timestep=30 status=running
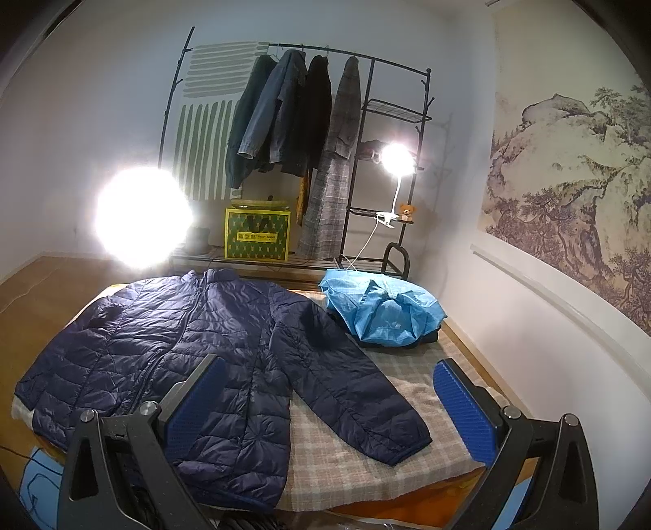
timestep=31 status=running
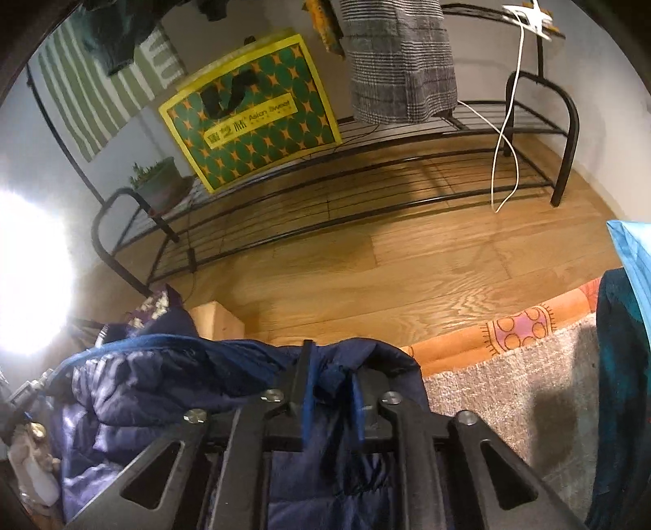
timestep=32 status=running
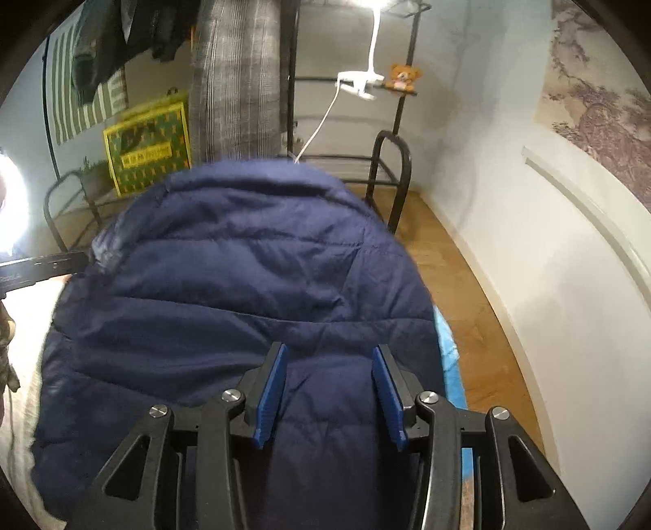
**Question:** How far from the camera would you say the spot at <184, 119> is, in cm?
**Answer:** 51.9

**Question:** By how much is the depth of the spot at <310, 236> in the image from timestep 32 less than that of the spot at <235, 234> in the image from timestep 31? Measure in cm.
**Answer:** 65.0

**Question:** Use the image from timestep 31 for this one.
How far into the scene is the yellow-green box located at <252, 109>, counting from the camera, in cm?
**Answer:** 39.7

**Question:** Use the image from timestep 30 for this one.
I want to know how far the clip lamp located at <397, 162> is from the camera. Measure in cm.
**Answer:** 99.2

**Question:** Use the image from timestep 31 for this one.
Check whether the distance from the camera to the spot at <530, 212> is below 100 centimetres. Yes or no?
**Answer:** Yes.

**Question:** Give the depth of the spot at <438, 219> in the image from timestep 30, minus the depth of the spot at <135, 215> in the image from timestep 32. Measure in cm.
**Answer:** 146.8

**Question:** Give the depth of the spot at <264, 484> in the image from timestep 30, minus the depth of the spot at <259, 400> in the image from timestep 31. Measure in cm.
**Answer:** 17.2

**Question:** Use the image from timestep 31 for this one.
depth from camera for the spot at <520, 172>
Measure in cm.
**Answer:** 62.7

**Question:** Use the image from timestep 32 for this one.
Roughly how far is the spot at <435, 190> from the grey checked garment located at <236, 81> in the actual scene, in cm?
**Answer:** 106.9

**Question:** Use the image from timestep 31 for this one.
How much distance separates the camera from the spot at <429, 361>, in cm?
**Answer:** 13.9

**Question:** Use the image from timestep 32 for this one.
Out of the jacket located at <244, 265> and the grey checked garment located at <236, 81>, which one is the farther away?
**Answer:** grey checked garment

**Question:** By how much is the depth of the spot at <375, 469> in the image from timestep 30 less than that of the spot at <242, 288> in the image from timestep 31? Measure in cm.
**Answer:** 37.1

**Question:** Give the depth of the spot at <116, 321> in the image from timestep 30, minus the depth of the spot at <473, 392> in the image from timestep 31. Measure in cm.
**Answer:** 36.9

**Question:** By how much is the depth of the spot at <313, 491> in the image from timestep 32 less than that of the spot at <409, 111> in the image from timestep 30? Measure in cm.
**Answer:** 96.1

